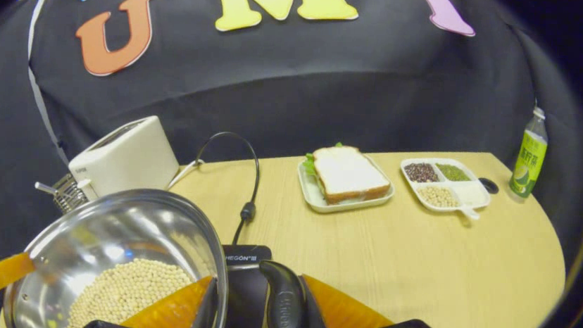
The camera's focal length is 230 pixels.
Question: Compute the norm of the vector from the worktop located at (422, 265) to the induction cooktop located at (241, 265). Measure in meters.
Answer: 0.216 meters

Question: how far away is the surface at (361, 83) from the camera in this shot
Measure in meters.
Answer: 0.524 meters

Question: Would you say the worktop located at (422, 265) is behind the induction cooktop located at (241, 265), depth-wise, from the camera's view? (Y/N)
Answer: Y

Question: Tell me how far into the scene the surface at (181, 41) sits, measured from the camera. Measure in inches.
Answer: 18.1 inches

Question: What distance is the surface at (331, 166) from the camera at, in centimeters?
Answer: 38.2 centimeters

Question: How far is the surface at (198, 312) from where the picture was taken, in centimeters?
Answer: 7.7 centimeters

